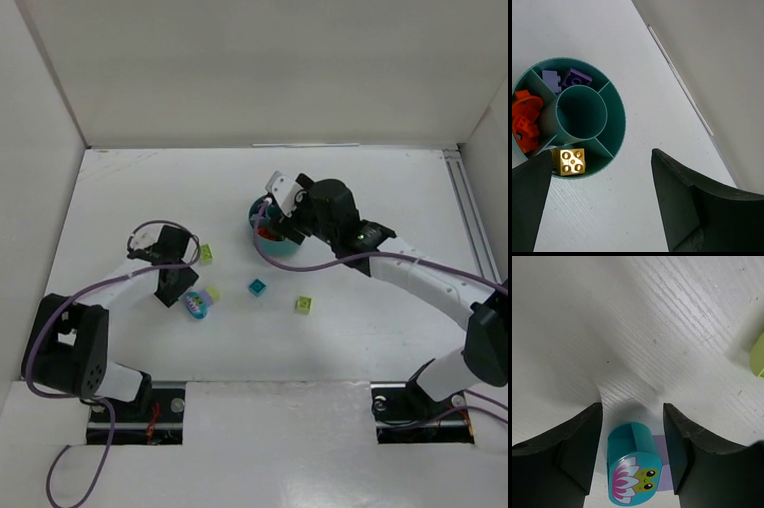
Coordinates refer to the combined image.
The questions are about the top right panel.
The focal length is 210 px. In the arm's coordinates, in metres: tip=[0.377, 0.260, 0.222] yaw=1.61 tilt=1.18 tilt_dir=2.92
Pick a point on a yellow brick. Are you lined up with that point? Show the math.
Yellow brick: pixel (569, 161)
Spot straight below the gripper: (539, 166)
Error right in the image ≈ 0.019 m
Error up in the image ≈ 0.003 m
Image right, in the arm's axes = (cos(yaw), sin(yaw)) = (cos(1.61), sin(1.61)) = (-0.039, 0.999)
Image up, in the arm's axes = (-sin(yaw), cos(yaw)) = (-0.999, -0.039)
Move = error right × image right + error up × image up = 0.019 × (-0.039, 0.999) + 0.003 × (-0.999, -0.039) = (-0.004, 0.019) m
Goal = tip + move = (0.377, 0.260) + (-0.004, 0.019) = (0.373, 0.279) m
Distance to move = √((-0.004)² + 0.019²) = 0.019 m
Lined up (within 0.02 m)? 0.019 < 0.02, so yes
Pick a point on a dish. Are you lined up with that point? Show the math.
Dish: pixel (624, 124)
Spot straight below the gripper: (539, 166)
Error right in the image ≈ 0.091 m
Error up in the image ≈ 0.055 m
Image right, in the arm's axes = (cos(yaw), sin(yaw)) = (cos(1.61), sin(1.61)) = (-0.039, 0.999)
Image up, in the arm's axes = (-sin(yaw), cos(yaw)) = (-0.999, -0.039)
Move = error right × image right + error up × image up = 0.091 × (-0.039, 0.999) + 0.055 × (-0.999, -0.039) = (-0.058, 0.089) m
Goal = tip + move = (0.377, 0.260) + (-0.058, 0.089) = (0.319, 0.349) m
Distance to move = √((-0.058)² + 0.089²) = 0.106 m
Lined up (within 0.02 m)? 0.106 ≥ 0.02, so no
